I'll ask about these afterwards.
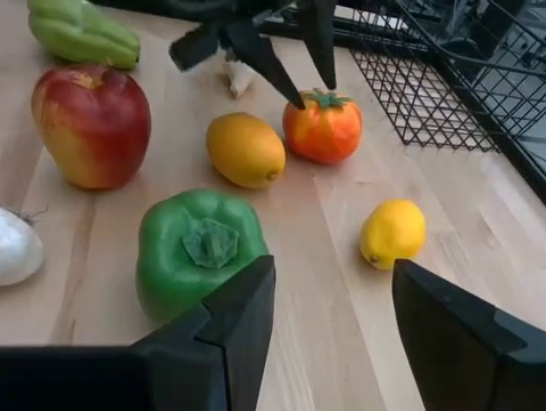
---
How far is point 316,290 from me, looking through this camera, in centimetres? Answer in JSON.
{"result_cm": 28.0}
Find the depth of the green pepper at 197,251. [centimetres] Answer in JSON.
{"result_cm": 19.7}
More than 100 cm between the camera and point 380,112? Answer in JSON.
{"result": false}
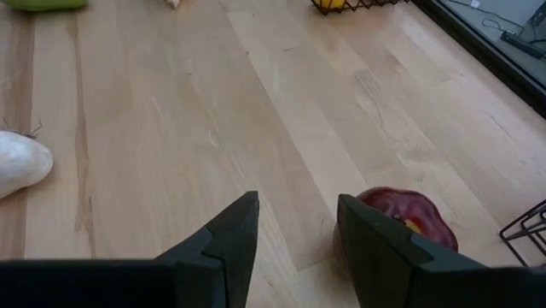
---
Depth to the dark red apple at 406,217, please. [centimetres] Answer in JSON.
{"result_cm": 16.3}
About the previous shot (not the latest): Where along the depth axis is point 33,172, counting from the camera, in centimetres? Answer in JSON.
{"result_cm": 29.9}
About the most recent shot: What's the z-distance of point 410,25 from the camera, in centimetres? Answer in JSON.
{"result_cm": 41.1}
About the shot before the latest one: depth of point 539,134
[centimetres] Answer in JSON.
{"result_cm": 247.0}
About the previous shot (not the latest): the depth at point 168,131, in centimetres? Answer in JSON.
{"result_cm": 36.5}
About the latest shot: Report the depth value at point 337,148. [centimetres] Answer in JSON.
{"result_cm": 27.9}
